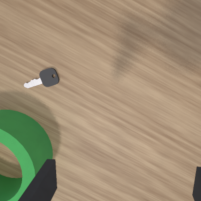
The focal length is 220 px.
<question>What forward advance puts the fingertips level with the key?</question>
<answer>11.3 centimeters</answer>
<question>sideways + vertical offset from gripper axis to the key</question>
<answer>left by 8.9 centimeters and up by 4.1 centimeters</answer>
